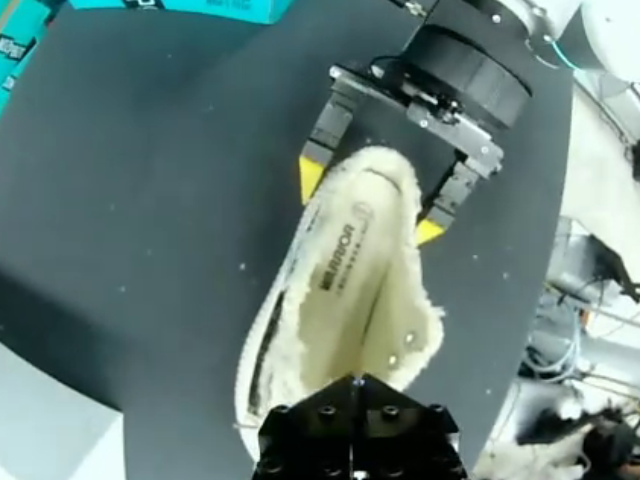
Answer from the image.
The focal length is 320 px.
Which is the closer of the two, point [535, 281] or point [294, 81]? Answer: Point [294, 81]
I want the one farther from the camera, point [163, 41] or point [566, 342]. Answer: Point [566, 342]
I'd like the distance from the camera to point [344, 91]. Roughly is fine. Answer: Around 20 cm
How far is point [224, 196] from where the picture was taken? Roughly is fine. Answer: Around 25 cm
